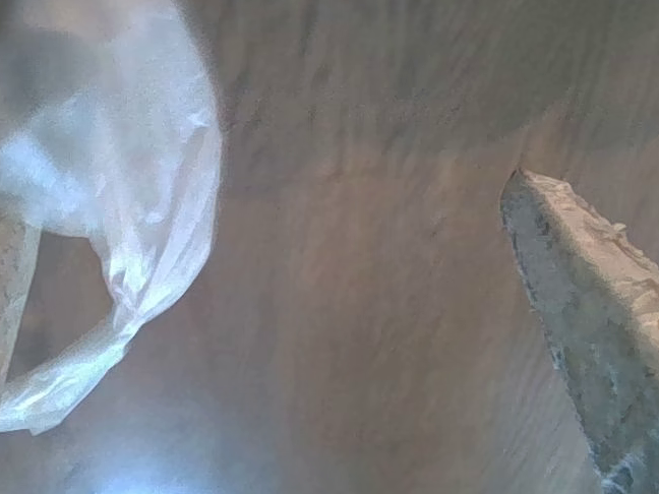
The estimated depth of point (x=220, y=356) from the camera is 57 centimeters.
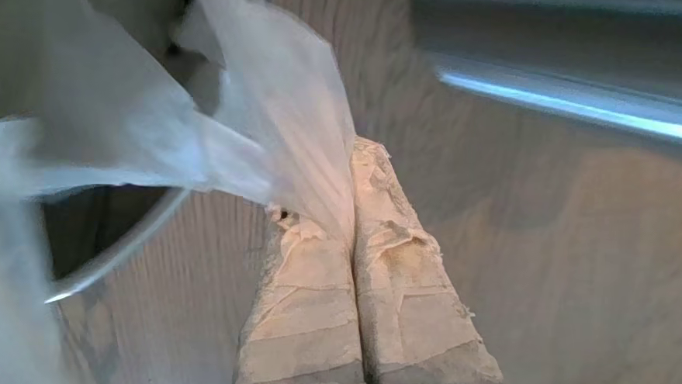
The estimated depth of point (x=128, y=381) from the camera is 55 centimeters.
